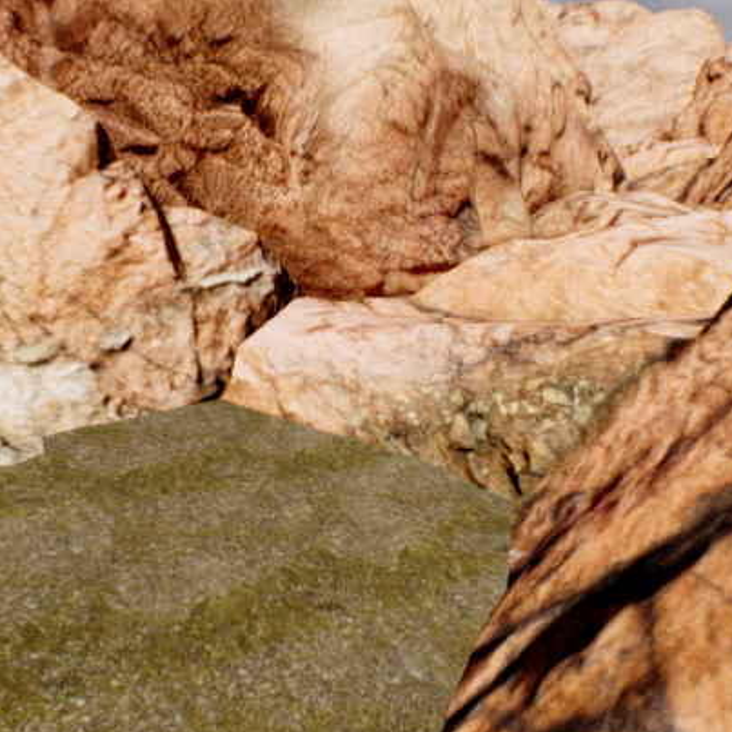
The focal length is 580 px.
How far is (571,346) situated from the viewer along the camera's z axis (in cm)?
983

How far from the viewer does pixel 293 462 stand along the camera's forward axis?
34.1 feet

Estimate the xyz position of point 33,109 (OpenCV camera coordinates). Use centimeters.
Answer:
(-712, -548, 1156)

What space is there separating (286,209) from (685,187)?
28.4m

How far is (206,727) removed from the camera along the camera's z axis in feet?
17.8

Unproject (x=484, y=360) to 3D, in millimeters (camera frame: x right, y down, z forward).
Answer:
(2106, -132, 10843)

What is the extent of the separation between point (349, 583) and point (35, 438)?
220 inches

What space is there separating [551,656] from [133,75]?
1274cm

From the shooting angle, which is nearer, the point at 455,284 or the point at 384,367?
the point at 384,367

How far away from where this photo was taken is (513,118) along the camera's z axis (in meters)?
16.6

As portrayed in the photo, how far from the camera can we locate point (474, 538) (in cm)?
905

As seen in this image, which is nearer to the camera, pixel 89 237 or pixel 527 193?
pixel 89 237

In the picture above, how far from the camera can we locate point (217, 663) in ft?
20.0

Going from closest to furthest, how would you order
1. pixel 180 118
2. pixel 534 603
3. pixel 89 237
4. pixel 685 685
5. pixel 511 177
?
pixel 685 685
pixel 534 603
pixel 89 237
pixel 180 118
pixel 511 177

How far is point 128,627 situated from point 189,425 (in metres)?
4.99

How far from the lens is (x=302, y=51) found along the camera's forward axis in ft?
42.7

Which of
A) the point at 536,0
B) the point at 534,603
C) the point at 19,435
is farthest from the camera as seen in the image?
the point at 536,0

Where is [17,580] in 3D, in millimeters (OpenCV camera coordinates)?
(-3952, 2407, 6398)

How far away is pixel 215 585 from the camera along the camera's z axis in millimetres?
7097

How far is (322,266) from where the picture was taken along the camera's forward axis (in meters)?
14.7

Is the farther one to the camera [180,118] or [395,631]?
[180,118]

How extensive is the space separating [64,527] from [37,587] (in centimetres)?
109

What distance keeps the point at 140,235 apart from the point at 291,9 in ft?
21.1
